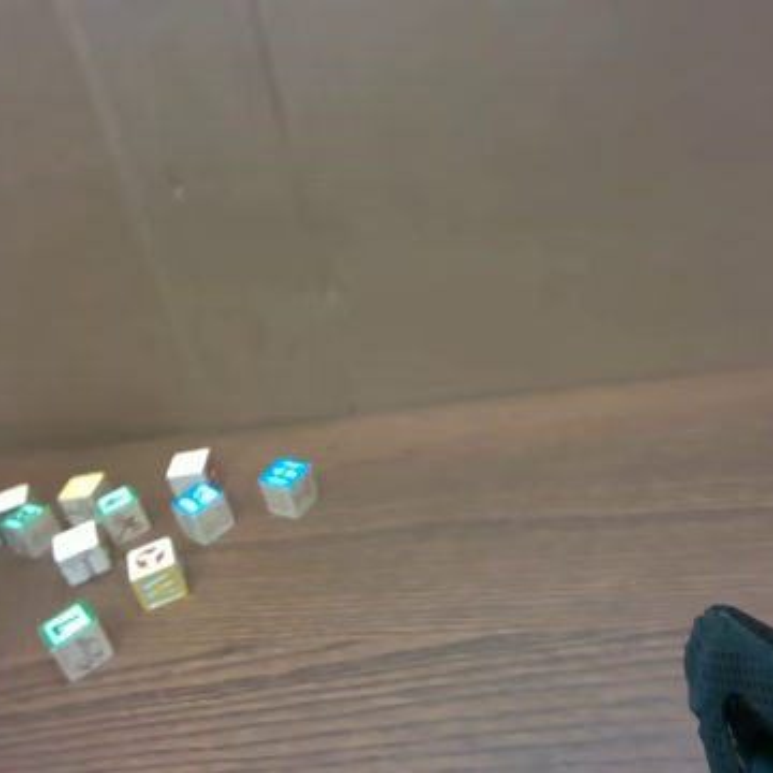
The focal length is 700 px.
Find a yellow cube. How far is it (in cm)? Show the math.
Position in the image: (153, 565)
Endpoints: (145, 546), (166, 605)
Span in the image = sqrt((166 - 145)^2 + (605 - 546)^2) = 63 px
Actual span: about 4.2 cm
Distance = focal length * actual span / span in the image = 700 * 4.2 / 63 = 46.7 cm
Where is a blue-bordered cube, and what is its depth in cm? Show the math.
Position in the image: (200, 505)
Endpoints: (190, 488), (216, 539)
Span in the image = sqrt((216 - 190)^2 + (539 - 488)^2) = 57 px
Actual span: about 4.3 cm
Distance = focal length * actual span / span in the image = 700 * 4.3 / 57 = 52.8 cm
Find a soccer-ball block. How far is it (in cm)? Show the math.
Position in the image: (71, 632)
Endpoints: (60, 615), (93, 667)
Span in the image = sqrt((93 - 60)^2 + (667 - 615)^2) = 62 px
Actual span: about 3.8 cm
Distance = focal length * actual span / span in the image = 700 * 3.8 / 62 = 42.9 cm
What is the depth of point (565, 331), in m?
0.563
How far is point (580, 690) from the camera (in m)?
0.346
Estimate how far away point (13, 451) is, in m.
0.726
